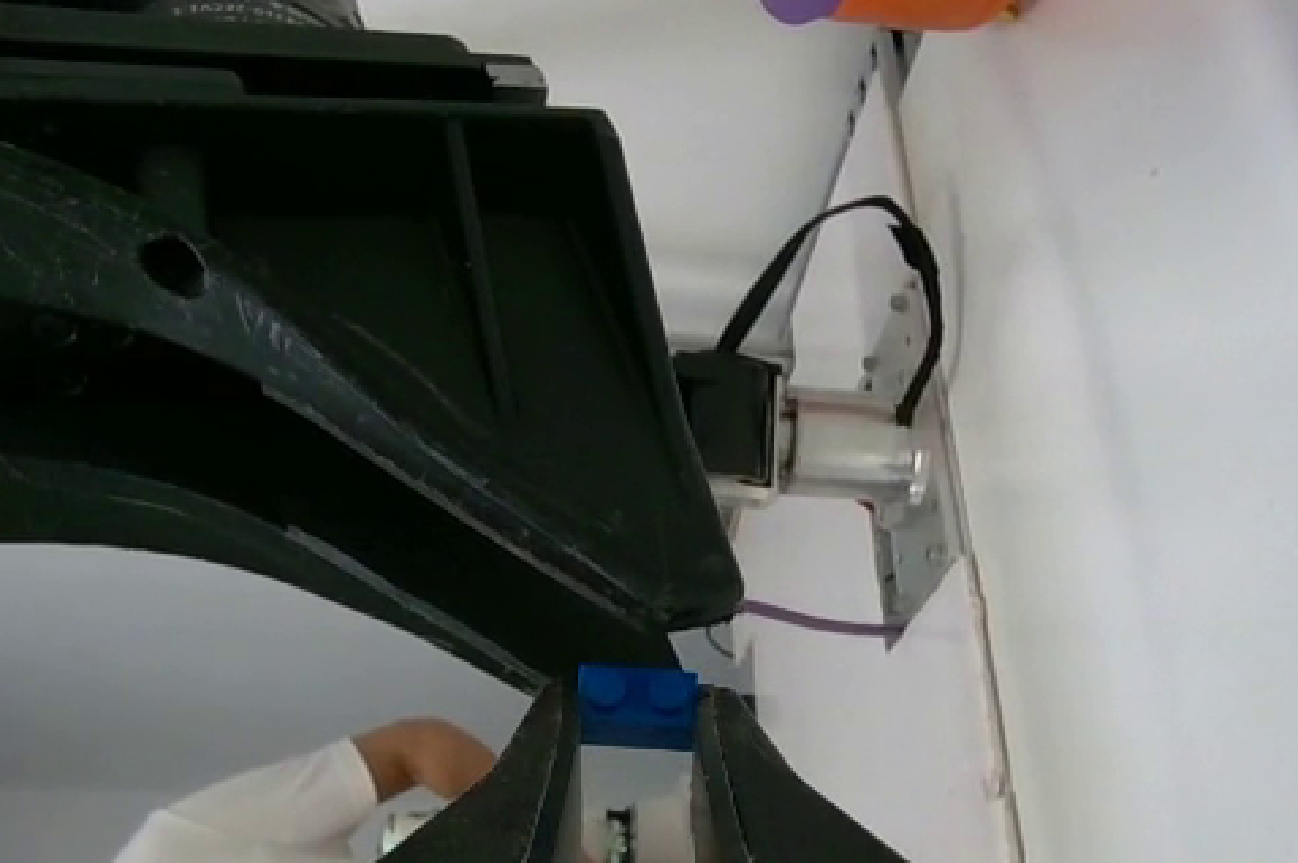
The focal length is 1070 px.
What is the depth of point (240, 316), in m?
0.139
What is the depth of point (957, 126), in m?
0.614
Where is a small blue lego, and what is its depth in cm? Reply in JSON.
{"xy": [634, 706], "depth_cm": 13.5}
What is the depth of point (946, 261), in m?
0.622
